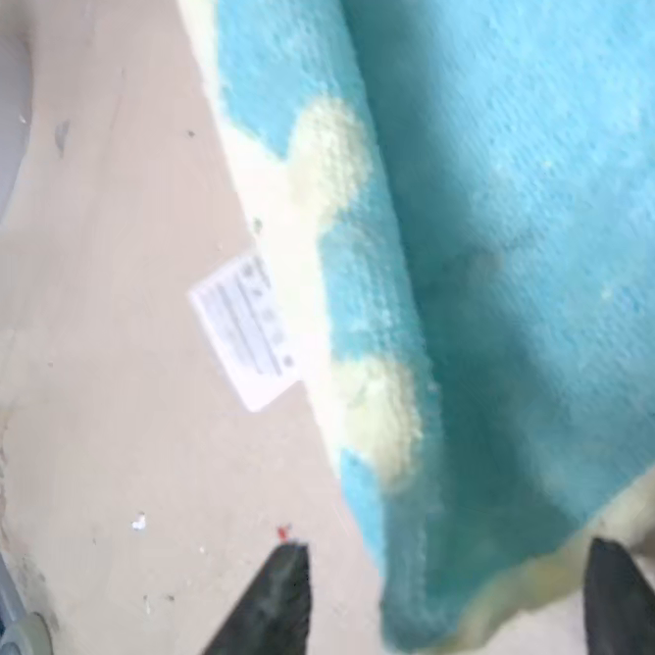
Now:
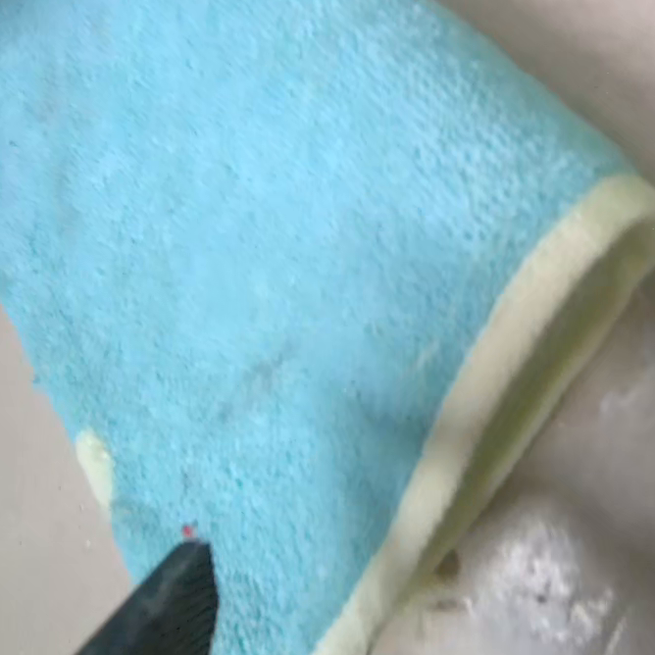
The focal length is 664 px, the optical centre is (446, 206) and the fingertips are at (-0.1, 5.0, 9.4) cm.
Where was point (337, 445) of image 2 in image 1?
[583, 354]
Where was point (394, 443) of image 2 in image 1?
out of view
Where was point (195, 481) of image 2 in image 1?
[367, 346]
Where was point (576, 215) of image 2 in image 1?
out of view
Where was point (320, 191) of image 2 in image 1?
[621, 68]
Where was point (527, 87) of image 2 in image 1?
out of view
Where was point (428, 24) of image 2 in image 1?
out of view
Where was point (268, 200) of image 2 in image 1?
[535, 67]
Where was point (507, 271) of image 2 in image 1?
out of view
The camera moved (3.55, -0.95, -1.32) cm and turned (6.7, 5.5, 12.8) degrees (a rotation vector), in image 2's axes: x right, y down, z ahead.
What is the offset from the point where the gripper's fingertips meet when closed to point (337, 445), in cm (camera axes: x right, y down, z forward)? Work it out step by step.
Match in image 1: (583, 354)
Lens distortion: small
Corrected for the turn = (583, 354) rotated by (-6.7, -5.5, -12.8) degrees = (560, 406)
Shift in x = 560 - 337 = 223 px
Pixels from centre = 560 - 446 = 114 px
Depth = (focal length * move right - pixels from centre * move ahead) / shift = (664 * 3.55 - 114 * (-1.32)) / 223 = (2357.2 - (-150.48)) / 223 = 2507.68 / 223 = 11.2 cm
Right of the camera ~ -1.9 cm
Down from the camera ~ 3.8 cm
From the fingertips = (right, down, depth) - fingertips = (-1.9, 3.8, 11.2) - (-0.1, 5.0, 9.4) = (-1.8, -1.2, 1.8) cm
Between the fingers? no
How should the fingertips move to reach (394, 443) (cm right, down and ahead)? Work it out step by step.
Match in image 1: out of view, so can't triangulate
Depth ~ 10.6 cm
Right of the camera ~ -0.8 cm
Down from the camera ~ 3.5 cm
From the fingertips = (right, down, depth) - fingertips = (-0.8, 3.5, 10.6) - (-0.1, 5.0, 9.4) = (-0.7, -1.5, 1.2) cm
Between the fingers? no
